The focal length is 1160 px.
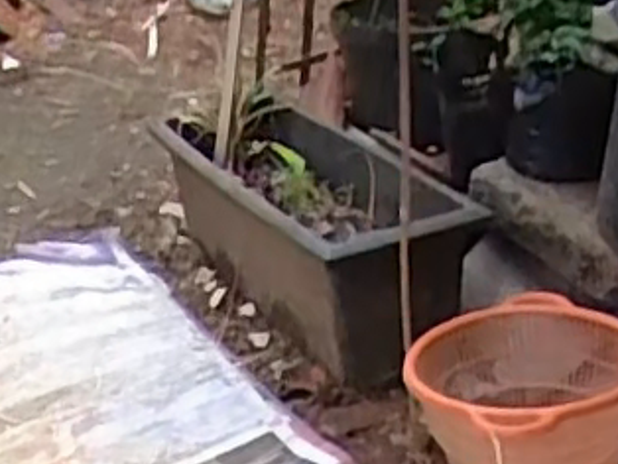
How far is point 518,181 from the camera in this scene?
1455mm

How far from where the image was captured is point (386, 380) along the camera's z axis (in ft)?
4.717

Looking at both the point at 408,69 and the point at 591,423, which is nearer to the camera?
the point at 591,423

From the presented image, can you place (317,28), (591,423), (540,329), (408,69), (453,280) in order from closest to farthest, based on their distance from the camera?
(591,423)
(540,329)
(453,280)
(408,69)
(317,28)

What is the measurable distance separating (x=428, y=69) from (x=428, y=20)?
3.40 inches

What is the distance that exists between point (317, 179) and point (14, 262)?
491 millimetres

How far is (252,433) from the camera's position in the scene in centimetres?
135.1

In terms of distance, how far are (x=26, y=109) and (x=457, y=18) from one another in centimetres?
124.6

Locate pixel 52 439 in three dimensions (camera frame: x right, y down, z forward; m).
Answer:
(-0.305, 0.246, 1.394)

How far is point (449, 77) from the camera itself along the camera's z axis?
1.771m

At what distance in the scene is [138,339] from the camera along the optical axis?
1.582m

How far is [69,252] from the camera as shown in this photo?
5.981 feet

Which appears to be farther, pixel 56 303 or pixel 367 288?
pixel 56 303

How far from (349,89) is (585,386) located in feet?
2.642

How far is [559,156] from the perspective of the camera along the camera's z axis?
1.446m

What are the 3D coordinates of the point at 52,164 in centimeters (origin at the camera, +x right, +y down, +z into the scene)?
(-49.6, -13.1, 223.4)

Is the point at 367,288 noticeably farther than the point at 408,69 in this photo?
No

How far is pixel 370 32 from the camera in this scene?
1.861m

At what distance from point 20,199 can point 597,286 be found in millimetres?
1136

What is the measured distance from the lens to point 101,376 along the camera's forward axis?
149.9 cm

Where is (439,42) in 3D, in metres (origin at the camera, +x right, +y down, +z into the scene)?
(0.202, -0.293, 1.772)

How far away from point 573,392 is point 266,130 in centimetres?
67.2

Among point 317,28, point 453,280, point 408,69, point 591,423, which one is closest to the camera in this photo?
point 591,423
